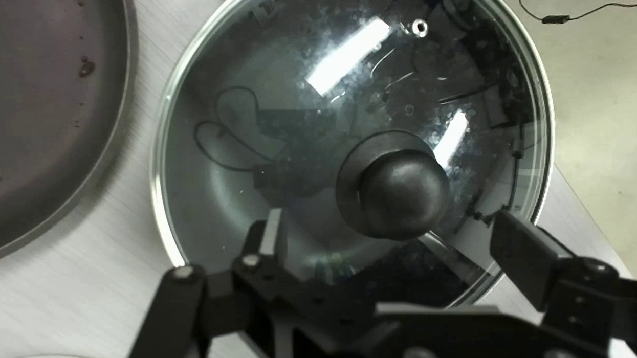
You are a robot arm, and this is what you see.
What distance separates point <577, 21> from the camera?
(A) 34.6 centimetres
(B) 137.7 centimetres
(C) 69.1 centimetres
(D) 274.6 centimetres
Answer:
B
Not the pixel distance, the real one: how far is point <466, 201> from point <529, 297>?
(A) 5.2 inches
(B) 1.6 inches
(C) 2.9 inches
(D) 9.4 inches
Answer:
A
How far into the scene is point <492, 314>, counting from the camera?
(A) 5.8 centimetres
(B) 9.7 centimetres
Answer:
B
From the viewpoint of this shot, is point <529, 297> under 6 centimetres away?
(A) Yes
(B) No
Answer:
B
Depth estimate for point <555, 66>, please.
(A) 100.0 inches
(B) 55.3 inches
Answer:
B
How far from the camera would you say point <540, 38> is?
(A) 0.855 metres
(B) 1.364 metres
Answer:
B
